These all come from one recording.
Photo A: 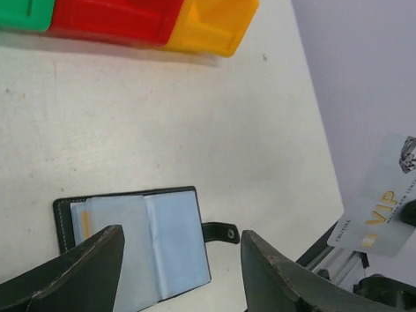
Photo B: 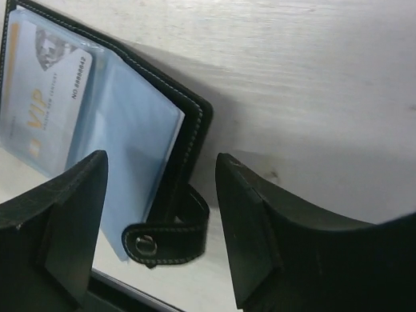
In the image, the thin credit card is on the left.
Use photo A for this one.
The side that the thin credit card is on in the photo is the right.
